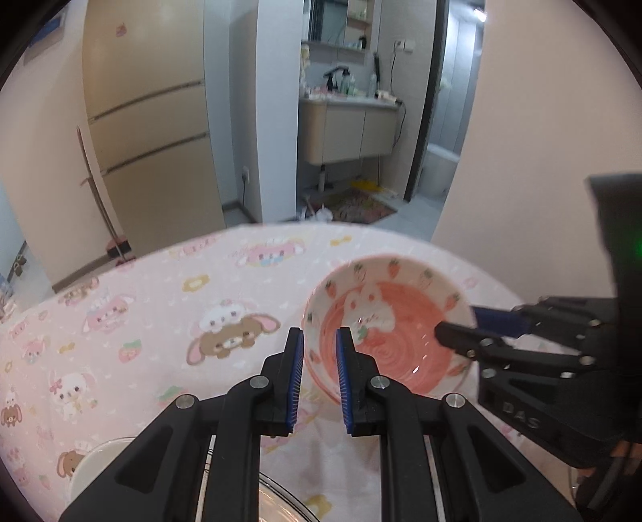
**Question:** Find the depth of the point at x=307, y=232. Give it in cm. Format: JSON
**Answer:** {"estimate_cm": 35.5}

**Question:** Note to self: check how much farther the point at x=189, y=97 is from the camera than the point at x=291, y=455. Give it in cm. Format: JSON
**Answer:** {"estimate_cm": 55.9}

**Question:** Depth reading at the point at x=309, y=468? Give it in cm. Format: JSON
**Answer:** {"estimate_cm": 14.3}

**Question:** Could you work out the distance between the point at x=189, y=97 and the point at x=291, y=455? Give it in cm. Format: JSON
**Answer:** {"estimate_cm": 113.2}

